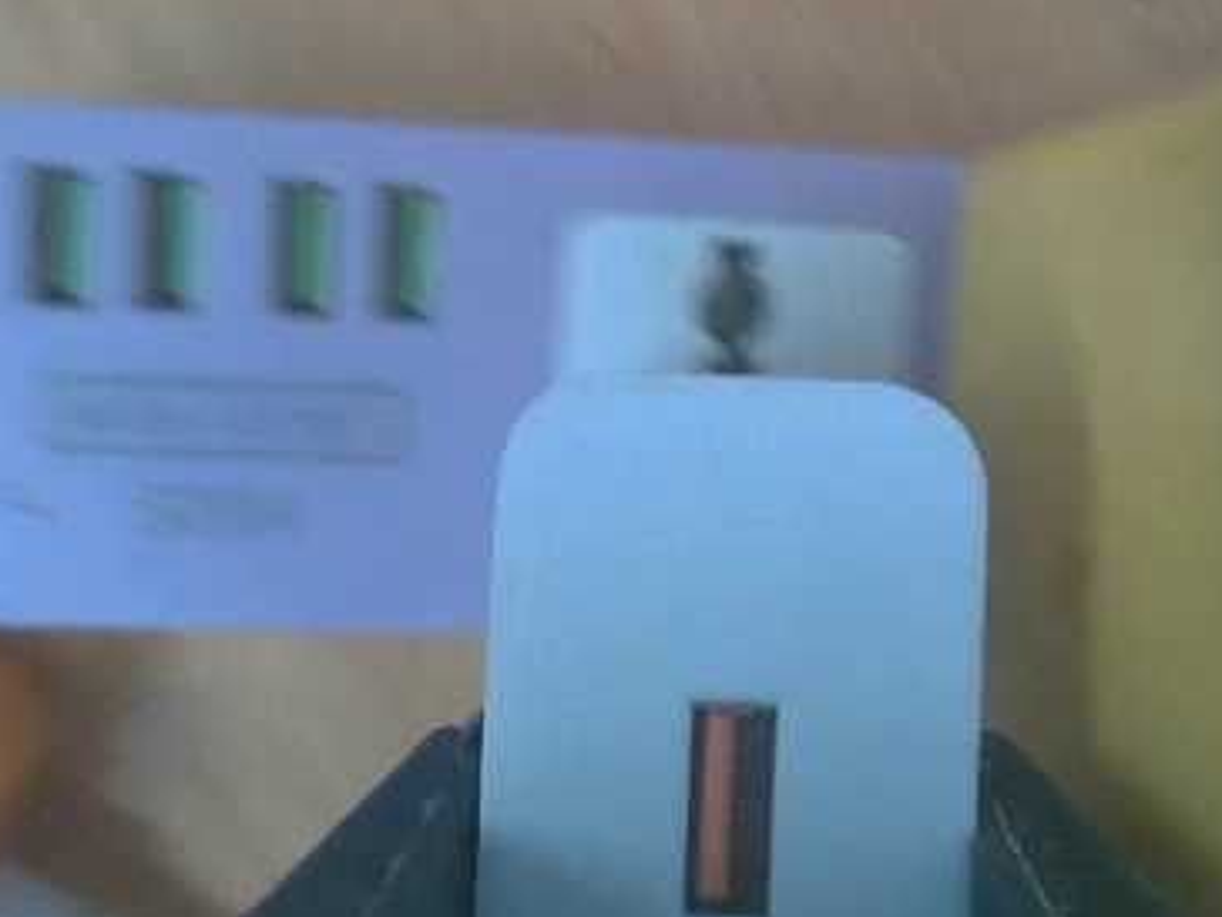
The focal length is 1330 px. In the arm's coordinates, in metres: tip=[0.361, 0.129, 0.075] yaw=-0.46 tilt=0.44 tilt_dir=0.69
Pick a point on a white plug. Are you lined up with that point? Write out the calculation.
White plug: at (733, 727)
Where the gripper would land: (720, 801)
Gap right in the picture ≈ -0.002 m
Gap up in the picture ≈ 0.011 m
Picture right, in the arm's axes = (cos(yaw), sin(yaw)) = (cos(-0.46), sin(-0.46)) = (0.896, -0.444)
Picture up, in the arm's axes = (-sin(yaw), cos(yaw)) = (0.444, 0.896)
Move = gap right × picture right + gap up × picture up = -0.002 × (0.896, -0.444) + 0.011 × (0.444, 0.896) = (0.003, 0.011) m
Goal = tip + move = (0.361, 0.129) + (0.003, 0.011) = (0.364, 0.140) m
Distance to move = √(0.003² + 0.011²) = 0.011 m
Lined up (within 0.02 m)? 0.011 < 0.02, so yes
